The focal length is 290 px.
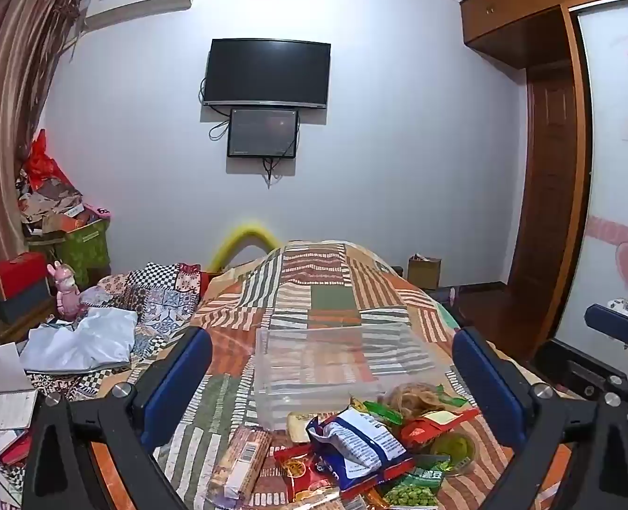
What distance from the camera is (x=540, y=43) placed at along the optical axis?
110.5 centimetres

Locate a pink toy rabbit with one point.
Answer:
(67,290)

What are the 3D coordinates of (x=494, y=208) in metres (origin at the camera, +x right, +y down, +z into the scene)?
(1.458, -0.375, 1.996)

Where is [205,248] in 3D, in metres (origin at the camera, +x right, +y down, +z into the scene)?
(-0.677, -0.039, 1.713)

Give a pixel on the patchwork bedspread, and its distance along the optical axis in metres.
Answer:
[332, 301], 0.701 metres

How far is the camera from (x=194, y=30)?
4.203 ft

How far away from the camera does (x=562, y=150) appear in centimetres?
143.2

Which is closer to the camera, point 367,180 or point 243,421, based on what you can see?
point 243,421

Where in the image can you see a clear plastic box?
(332,366)

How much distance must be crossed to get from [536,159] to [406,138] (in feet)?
3.839

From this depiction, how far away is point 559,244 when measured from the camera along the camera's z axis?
1.541 metres

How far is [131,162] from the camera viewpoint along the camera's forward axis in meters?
1.471

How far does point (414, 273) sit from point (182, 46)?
6.736ft

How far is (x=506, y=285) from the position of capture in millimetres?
2156

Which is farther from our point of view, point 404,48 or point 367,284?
point 404,48

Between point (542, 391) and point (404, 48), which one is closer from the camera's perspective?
point (542, 391)

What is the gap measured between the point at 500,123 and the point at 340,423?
2.447 meters

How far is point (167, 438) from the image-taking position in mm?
68

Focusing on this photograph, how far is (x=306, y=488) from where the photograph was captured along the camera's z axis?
0.685ft

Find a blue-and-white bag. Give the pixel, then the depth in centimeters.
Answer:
(360, 441), 21.8 centimeters

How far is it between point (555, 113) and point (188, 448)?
264.3 centimetres
